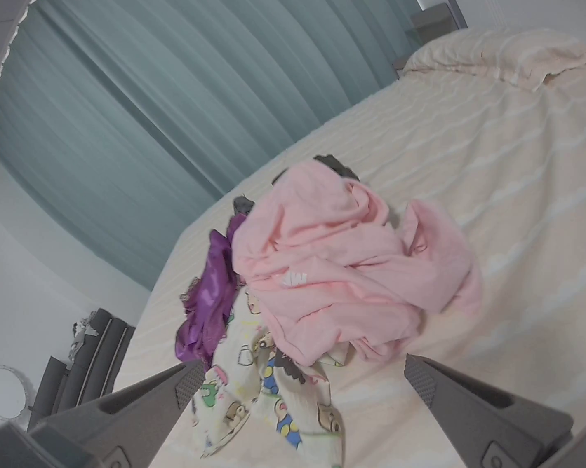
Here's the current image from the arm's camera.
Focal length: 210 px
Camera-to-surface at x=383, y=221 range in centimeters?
Approximately 24.3 cm.
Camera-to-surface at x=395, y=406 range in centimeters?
Approximately 13.8 cm.
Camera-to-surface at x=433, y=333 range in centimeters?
Approximately 16.2 cm.
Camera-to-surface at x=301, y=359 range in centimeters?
Approximately 17.3 cm.
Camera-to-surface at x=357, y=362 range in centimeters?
Approximately 18.8 cm.
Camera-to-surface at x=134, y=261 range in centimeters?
Approximately 186.6 cm.
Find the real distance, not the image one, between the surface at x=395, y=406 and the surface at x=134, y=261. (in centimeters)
It's about 243.0 cm.
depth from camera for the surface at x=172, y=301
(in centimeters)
Close to 62.4 cm.
